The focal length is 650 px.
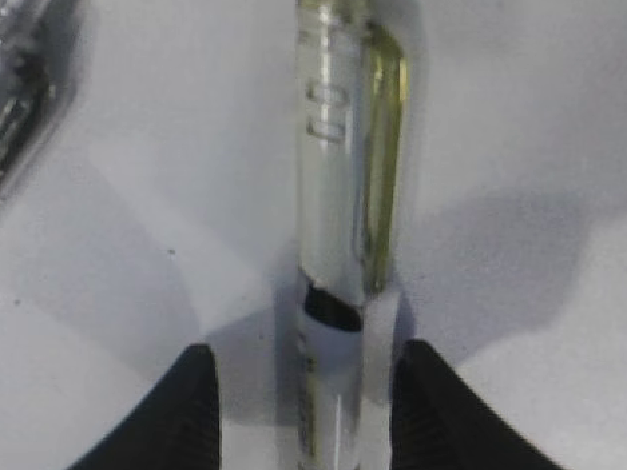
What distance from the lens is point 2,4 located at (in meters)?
0.091

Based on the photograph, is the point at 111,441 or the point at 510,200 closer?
the point at 111,441

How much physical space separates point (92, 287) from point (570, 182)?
8.2 centimetres

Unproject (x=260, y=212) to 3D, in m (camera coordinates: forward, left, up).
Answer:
(0.108, 0.009, 0.004)

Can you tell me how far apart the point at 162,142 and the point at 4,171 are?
25mm

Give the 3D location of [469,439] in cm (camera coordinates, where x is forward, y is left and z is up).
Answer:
(8.5, -2.0, -2.6)

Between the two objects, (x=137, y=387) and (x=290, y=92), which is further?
(x=137, y=387)

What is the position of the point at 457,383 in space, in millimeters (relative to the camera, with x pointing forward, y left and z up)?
(100, -22, -23)

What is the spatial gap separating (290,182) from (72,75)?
3.7 cm

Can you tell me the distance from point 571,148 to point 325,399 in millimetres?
58

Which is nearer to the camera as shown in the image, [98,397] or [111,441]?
[111,441]

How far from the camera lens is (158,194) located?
107 mm

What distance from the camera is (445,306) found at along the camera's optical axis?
116 millimetres

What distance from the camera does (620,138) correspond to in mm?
103

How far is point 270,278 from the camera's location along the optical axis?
11.4cm

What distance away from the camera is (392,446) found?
121 millimetres

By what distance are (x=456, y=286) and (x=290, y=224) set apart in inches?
1.21

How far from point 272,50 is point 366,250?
0.113 ft

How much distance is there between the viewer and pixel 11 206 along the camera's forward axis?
0.356 ft

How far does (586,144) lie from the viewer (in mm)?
103

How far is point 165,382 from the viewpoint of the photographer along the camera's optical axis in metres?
0.101
